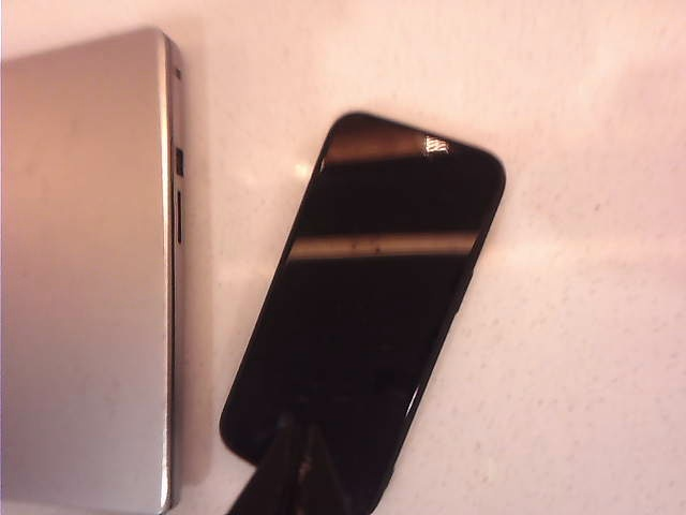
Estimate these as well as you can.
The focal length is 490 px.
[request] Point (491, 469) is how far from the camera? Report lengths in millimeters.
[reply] Roughly 200 millimeters from the viewpoint.
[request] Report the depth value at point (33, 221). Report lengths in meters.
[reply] Estimated at 0.253 meters.
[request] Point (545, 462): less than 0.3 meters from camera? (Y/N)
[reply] Y
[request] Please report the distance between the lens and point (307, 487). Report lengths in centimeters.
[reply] Around 8.0 centimeters.
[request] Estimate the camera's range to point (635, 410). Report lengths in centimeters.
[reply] The depth is 18.8 centimeters.
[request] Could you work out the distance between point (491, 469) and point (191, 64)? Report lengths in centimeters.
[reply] I get 24.1 centimeters.
